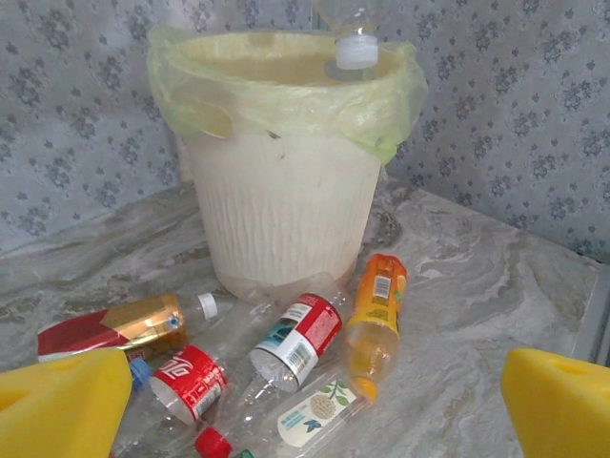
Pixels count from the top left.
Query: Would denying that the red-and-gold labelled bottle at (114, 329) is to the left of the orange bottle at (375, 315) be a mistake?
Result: yes
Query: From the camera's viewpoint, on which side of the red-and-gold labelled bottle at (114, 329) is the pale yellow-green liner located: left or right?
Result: right
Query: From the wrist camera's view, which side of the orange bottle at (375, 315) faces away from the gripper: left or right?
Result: right
